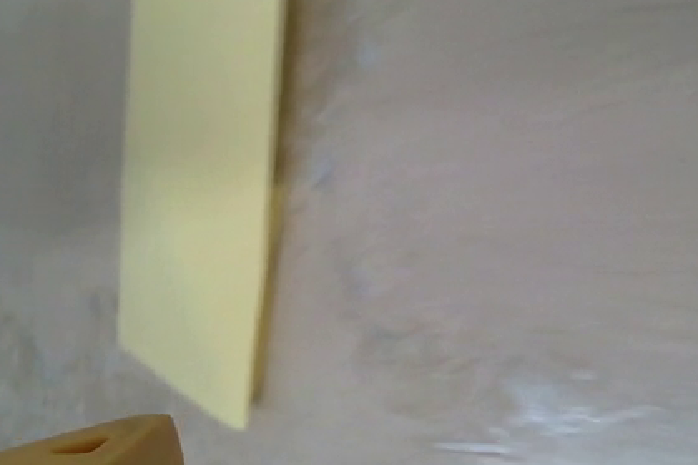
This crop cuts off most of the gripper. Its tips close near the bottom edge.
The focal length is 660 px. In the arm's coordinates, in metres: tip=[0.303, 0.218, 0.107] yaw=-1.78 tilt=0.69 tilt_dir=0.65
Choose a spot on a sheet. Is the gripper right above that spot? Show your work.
Sheet: pixel (206, 148)
Going straight down, the gripper lands at: (639, 325)
Gap right in the image: about -0.171 m
Gap up in the image: about 0.052 m
Image right, in the arm's axes = (cos(yaw), sin(yaw)) = (cos(-1.78), sin(-1.78)) = (-0.208, -0.978)
Image up, in the arm's axes = (-sin(yaw), cos(yaw)) = (0.978, -0.208)
Move = gap right * image right + gap up * image up = -0.171 * (-0.208, -0.978) + 0.052 * (0.978, -0.208) = (0.086, 0.156) m
New position = tip + move = (0.303, 0.218) + (0.086, 0.156) = (0.389, 0.374) m
Distance to move = sqrt(0.086^2 + 0.156^2) = 0.178 m
Lined up (within 0.02 m)? 0.178 >= 0.02, so no
